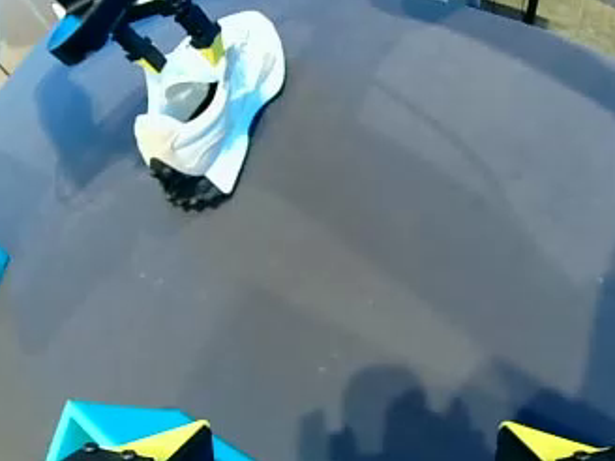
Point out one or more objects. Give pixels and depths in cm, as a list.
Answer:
- shoe (220, 102): 39.3 cm

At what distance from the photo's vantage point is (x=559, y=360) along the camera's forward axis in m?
0.28

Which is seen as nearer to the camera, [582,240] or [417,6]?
[582,240]

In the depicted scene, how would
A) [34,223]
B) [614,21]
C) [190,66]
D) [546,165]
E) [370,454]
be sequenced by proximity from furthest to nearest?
1. [614,21]
2. [34,223]
3. [190,66]
4. [546,165]
5. [370,454]

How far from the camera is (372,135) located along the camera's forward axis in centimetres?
41.9

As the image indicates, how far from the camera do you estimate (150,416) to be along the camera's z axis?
27.7cm

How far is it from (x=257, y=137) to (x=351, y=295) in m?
0.22

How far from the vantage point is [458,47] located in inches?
18.02

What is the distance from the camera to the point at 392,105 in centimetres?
43.3

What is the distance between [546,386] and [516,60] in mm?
397

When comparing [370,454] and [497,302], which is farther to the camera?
[497,302]

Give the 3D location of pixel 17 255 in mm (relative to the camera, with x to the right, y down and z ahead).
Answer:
(-454, 22, 497)

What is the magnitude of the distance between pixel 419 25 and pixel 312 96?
0.644ft

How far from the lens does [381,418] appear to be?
0.964 ft

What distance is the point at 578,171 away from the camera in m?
0.35

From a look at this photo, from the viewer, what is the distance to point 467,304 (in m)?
0.32

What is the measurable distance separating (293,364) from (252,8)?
0.58 metres

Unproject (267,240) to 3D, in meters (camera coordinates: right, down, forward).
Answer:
(-0.040, 0.010, 0.392)
